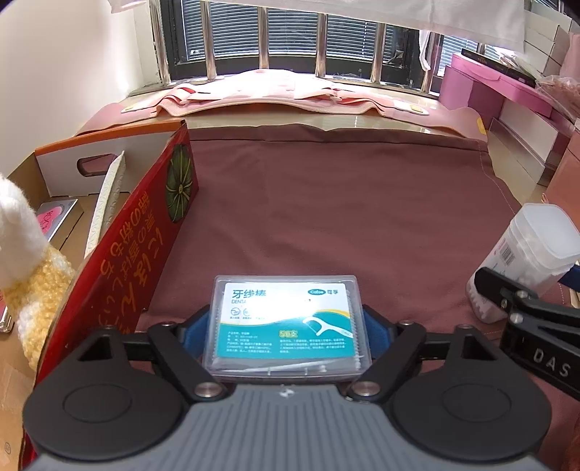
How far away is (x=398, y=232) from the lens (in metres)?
0.209

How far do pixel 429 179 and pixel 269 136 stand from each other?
190 mm

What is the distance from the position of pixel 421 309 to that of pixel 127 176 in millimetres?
278

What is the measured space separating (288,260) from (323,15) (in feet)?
1.845

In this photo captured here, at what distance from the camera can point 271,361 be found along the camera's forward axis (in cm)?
11.9

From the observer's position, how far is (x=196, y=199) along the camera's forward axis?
23.5 cm

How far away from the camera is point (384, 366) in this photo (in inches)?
2.72

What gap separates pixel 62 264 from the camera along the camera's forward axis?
0.128 meters

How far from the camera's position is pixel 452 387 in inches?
2.05

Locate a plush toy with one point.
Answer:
[21, 254]

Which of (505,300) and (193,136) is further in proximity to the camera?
(193,136)

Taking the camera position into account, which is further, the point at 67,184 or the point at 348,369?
the point at 67,184

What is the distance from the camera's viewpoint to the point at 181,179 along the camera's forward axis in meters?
0.200

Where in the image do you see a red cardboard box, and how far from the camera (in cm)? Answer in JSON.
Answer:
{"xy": [145, 254], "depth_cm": 15.2}

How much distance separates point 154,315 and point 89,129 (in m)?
0.509

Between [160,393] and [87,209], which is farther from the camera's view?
[87,209]

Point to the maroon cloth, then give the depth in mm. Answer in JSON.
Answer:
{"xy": [326, 203], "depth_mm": 232}

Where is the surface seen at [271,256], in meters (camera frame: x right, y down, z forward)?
(-0.012, 0.008, 0.191)

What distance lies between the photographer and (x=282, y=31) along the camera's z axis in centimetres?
54.3

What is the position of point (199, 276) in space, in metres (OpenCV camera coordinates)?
(-0.062, 0.022, 0.178)
